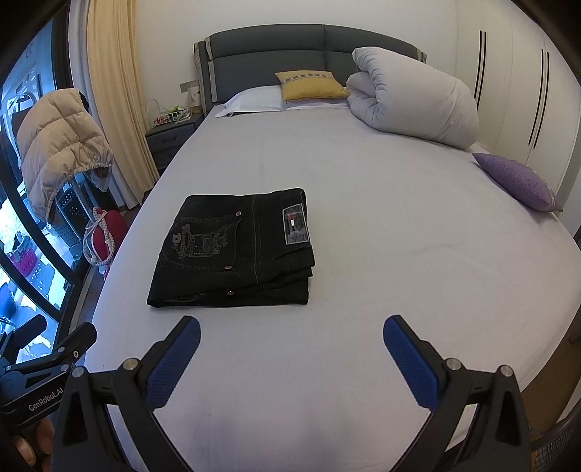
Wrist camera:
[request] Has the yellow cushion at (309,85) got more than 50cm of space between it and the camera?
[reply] Yes
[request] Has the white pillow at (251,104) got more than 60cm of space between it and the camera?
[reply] Yes
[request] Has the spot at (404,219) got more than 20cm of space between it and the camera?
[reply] Yes
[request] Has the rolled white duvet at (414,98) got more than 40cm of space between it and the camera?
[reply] Yes
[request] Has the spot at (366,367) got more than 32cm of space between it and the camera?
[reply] No
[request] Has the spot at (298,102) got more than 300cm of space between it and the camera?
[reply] No
